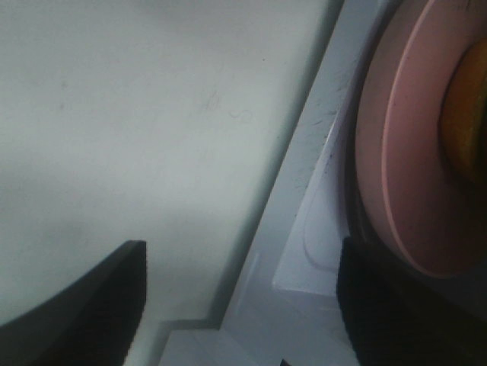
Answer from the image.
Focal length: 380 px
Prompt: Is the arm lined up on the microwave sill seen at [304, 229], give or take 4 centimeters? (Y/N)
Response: N.

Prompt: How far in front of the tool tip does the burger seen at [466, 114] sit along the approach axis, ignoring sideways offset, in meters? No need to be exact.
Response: About 0.15 meters.

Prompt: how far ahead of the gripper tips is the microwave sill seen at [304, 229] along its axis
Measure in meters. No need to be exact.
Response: About 0.10 meters.

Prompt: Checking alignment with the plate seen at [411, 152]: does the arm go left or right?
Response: Right.

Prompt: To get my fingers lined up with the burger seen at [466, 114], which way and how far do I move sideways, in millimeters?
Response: 154 millimeters right.

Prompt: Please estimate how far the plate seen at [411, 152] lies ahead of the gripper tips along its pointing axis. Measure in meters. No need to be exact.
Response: About 0.15 meters.

